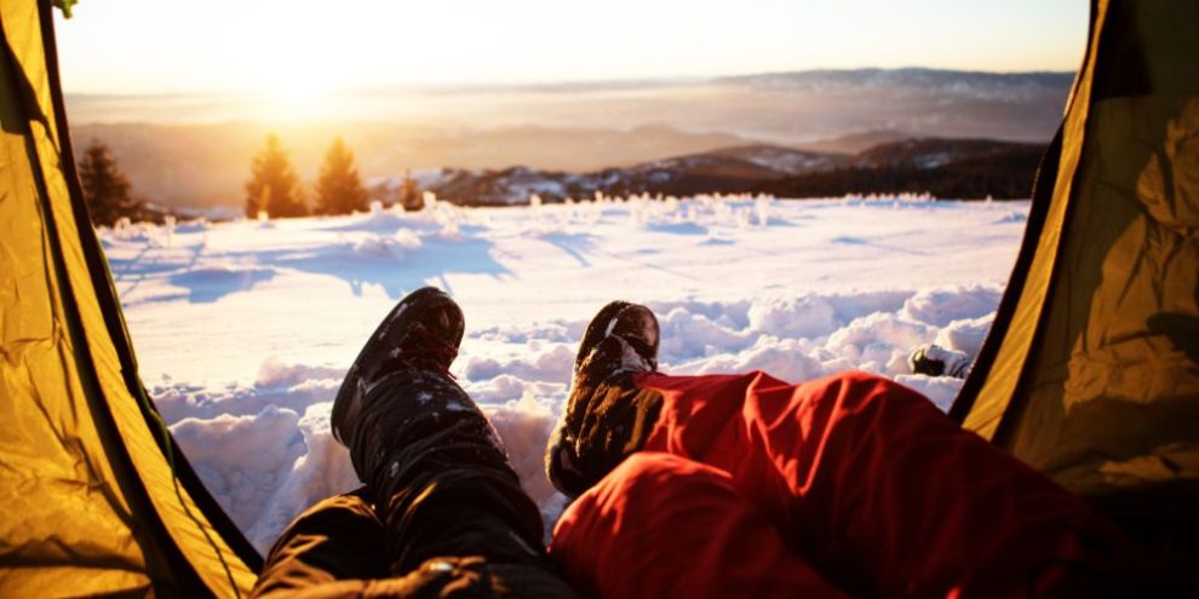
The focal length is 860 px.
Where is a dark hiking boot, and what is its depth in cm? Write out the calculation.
Location: (606, 398)
Opposite edges: (572, 495), (637, 306)
Apparent size = sqrt((637 - 572)^2 + (495 - 306)^2) = 200 px
Real size ≈ 28.0 cm
Distance from the camera = focal length * real size / apparent size = 860 * 28.0 / 200 = 120.4 cm
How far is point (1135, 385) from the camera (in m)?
1.099
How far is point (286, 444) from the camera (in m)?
1.285
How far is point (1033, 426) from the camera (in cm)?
114.9
